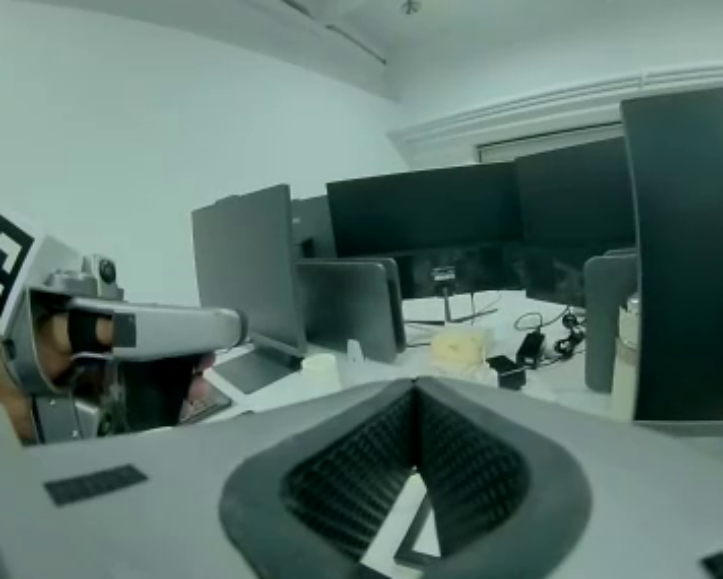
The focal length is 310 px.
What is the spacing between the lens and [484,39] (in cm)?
243.1

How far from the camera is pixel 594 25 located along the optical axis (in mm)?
1700

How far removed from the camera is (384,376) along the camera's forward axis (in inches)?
27.62

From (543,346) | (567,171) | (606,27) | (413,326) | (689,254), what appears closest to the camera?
(689,254)

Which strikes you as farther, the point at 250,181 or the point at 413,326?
the point at 250,181

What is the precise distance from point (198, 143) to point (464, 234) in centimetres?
184.5

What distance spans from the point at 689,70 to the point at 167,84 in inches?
162.63

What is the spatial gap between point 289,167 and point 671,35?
147.90 inches

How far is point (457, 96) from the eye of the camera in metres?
2.830

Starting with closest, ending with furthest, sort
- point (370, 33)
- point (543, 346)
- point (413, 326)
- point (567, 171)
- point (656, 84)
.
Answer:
point (567, 171) → point (543, 346) → point (413, 326) → point (656, 84) → point (370, 33)

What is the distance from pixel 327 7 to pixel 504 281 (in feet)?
10.660

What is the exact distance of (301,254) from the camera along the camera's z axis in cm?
107.6

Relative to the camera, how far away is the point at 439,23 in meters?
2.520

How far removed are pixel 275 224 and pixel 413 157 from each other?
11.143ft

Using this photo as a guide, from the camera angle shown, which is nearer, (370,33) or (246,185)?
(246,185)

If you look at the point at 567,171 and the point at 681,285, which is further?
the point at 567,171

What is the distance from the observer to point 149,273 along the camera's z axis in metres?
1.636

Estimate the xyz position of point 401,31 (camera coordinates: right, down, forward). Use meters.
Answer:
(0.353, -2.972, 2.745)

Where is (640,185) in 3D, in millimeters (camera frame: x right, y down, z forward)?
(243, -80, 189)

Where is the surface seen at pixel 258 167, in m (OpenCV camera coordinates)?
(-0.777, -0.857, 2.115)

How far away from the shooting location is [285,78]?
7.212 feet

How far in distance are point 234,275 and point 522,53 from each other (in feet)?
11.158

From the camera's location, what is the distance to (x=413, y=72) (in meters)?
3.074
